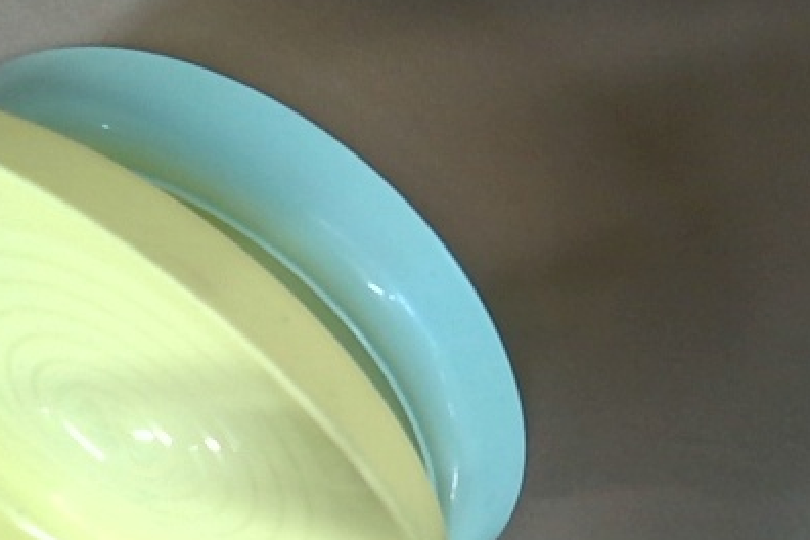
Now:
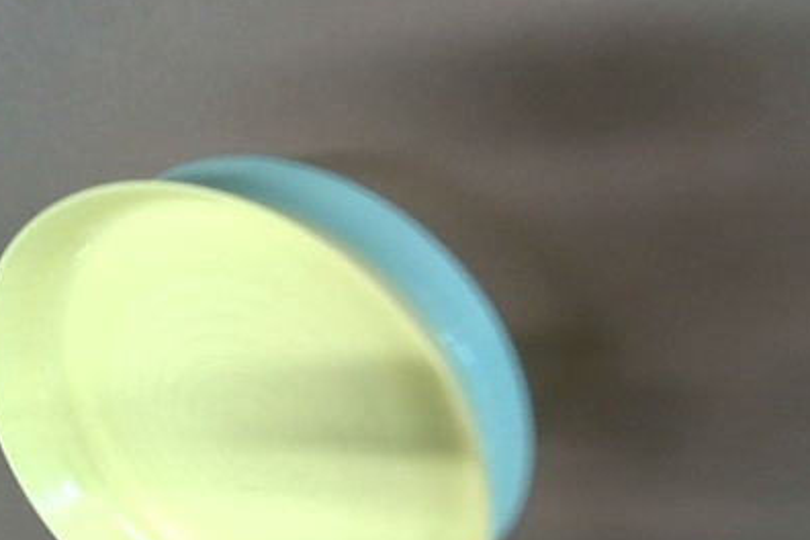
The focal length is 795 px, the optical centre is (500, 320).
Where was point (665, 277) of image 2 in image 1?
[678, 143]
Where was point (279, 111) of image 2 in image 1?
out of view
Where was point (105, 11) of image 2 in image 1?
out of view
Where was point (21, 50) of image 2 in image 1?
out of view
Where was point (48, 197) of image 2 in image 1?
out of view
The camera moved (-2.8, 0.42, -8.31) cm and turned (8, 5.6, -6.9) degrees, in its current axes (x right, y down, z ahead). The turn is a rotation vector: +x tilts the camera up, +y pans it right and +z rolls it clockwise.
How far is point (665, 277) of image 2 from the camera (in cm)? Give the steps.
In image 1: (678, 143)
Lens distortion: small
With the camera's turn undone = (678, 143) rotated by (-8, -5.6, 6.9) degrees = (608, 276)
Shift in x = 608 - 665 = -57 px
Pixels from centre = 608 - 500 = 108 px
Depth = (focal length * move right - pixels from centre * move ahead) / shift = (795 * (-2.8) - 108 * (-8.31)) / (-57) = (-2226 - (-897.48)) / (-57) = -1328.52 / (-57) = 23.3 cm
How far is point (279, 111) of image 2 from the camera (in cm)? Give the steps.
In image 1: out of view, so can't triangulate
Depth: about 24.5 cm
